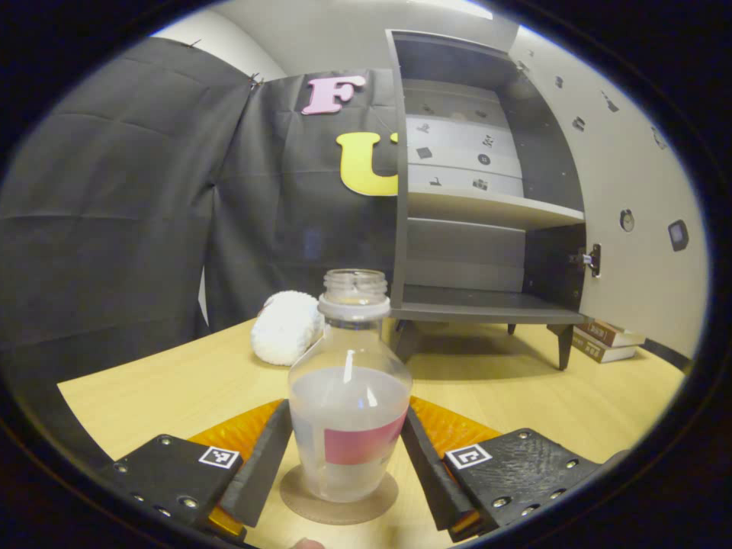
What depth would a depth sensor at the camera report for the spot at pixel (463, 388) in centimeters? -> 35.2 centimetres
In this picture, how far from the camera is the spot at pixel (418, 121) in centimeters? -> 61.5 centimetres
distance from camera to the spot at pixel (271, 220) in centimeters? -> 89.2 centimetres
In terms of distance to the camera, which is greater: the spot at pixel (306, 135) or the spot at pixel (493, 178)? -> The spot at pixel (306, 135)
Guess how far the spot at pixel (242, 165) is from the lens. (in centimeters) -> 86.7 centimetres
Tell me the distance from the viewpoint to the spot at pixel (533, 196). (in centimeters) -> 52.2 centimetres
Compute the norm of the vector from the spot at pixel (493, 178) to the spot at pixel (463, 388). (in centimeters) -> 62.3 centimetres
